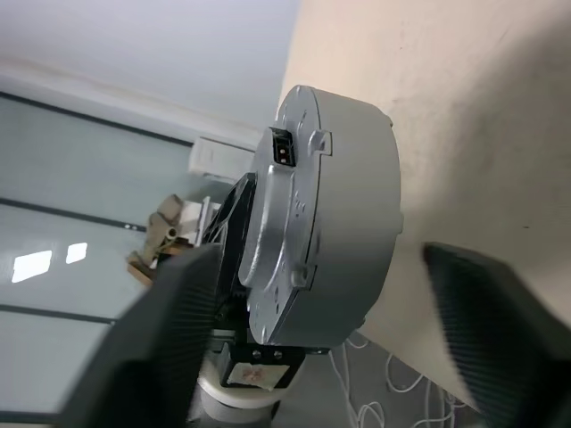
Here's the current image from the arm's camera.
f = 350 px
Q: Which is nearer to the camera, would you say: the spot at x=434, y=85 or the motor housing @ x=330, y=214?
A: The motor housing @ x=330, y=214.
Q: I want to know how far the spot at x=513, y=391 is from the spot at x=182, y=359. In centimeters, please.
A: 6.5 centimetres.
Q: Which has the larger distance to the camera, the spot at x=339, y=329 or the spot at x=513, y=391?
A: The spot at x=339, y=329.
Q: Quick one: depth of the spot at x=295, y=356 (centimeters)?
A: 18.2 centimetres.
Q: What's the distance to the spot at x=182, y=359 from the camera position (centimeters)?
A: 7.2 centimetres.
